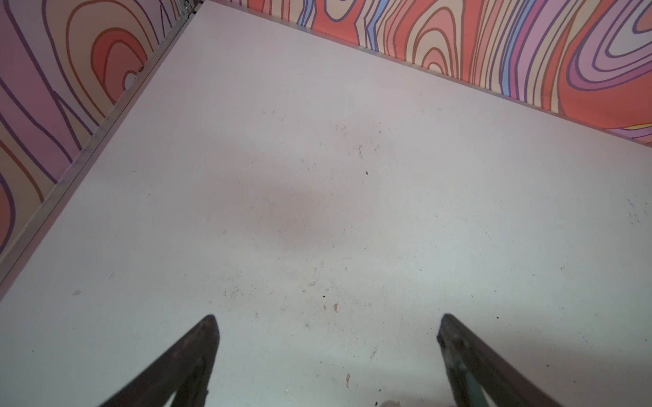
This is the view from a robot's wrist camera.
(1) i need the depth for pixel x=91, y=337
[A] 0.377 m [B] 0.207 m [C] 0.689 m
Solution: B
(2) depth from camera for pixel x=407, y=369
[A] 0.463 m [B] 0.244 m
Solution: B
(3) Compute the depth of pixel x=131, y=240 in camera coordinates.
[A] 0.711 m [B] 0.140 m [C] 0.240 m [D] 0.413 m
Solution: C
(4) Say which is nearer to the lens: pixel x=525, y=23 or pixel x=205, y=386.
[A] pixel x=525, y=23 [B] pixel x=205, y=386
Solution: B
